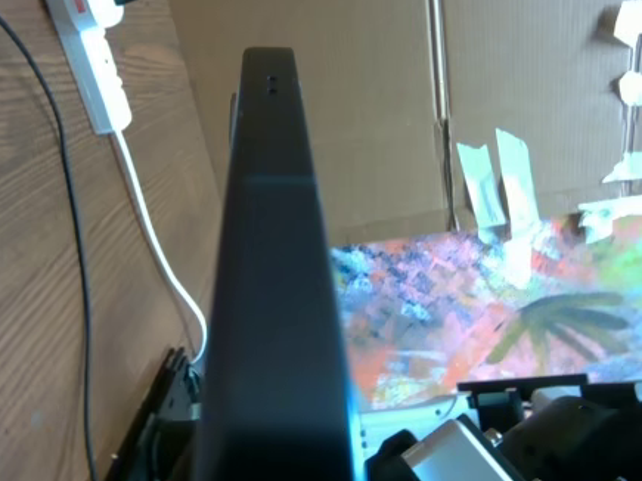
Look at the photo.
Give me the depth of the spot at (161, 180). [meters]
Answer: 0.663 m
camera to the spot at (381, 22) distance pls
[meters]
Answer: 0.824 m
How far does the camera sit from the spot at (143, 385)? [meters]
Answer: 0.525 m
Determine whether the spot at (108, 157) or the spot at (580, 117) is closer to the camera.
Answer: The spot at (108, 157)
